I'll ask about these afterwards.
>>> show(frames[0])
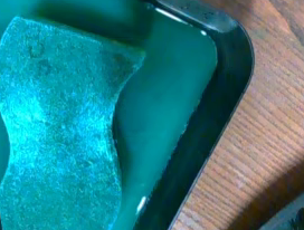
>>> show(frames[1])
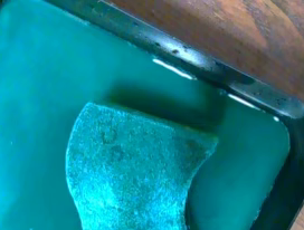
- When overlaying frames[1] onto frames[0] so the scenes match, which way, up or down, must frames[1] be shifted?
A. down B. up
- B
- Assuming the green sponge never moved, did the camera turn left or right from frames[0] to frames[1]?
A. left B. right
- A
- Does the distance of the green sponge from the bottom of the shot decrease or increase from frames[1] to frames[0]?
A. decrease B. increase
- B
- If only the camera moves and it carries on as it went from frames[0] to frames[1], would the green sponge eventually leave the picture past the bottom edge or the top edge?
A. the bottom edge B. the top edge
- A
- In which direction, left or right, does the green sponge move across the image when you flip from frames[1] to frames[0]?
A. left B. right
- A
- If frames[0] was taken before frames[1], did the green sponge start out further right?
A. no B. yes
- A
